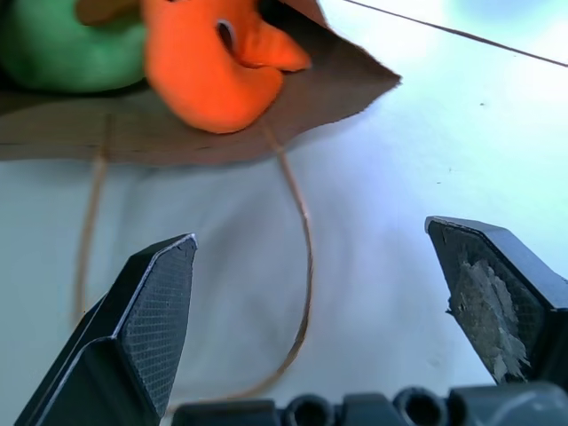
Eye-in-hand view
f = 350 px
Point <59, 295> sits 13 centimetres from the camera.
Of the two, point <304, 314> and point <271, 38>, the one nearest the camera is point <304, 314>.
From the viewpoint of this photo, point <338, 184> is 15 centimetres away.
